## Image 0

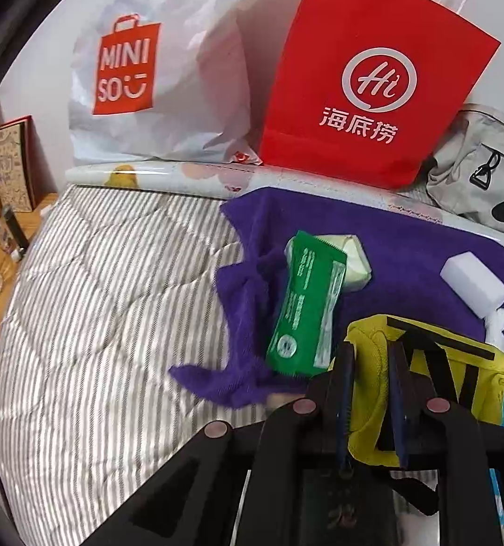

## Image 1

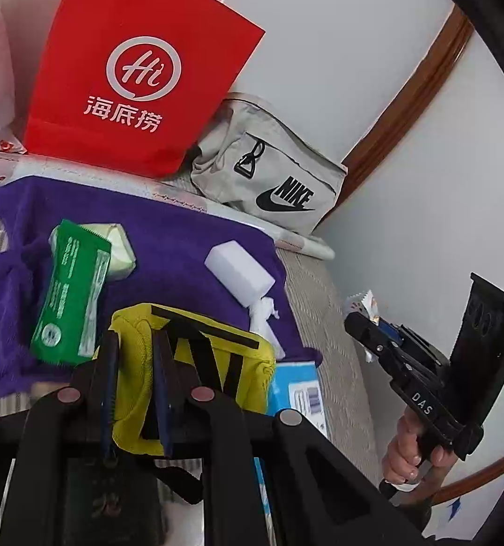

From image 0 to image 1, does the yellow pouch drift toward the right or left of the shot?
left
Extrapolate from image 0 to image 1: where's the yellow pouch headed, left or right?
left
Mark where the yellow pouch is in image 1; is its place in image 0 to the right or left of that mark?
right
